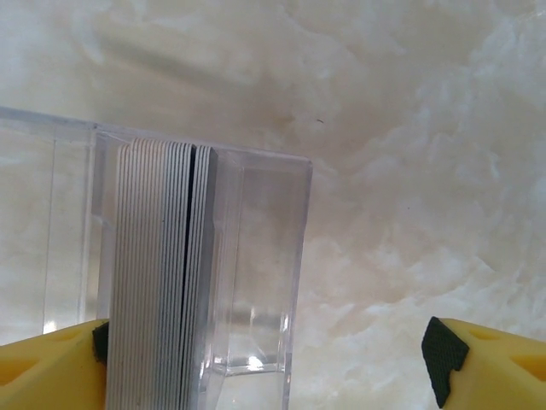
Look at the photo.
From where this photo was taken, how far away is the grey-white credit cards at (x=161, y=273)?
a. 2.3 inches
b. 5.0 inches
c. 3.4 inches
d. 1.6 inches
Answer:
c.
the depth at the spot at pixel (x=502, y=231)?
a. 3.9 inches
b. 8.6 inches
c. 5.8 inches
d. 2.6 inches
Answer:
b.
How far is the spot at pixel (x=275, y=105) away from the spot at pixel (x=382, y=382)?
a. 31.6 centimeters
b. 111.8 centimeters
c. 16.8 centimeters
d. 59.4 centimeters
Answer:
c.
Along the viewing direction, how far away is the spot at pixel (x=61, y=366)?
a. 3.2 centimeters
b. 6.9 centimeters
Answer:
b.
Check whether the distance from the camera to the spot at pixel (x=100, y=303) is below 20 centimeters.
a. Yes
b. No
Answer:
a.
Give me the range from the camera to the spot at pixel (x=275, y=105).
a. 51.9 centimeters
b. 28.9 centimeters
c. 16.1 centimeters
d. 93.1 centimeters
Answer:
c.
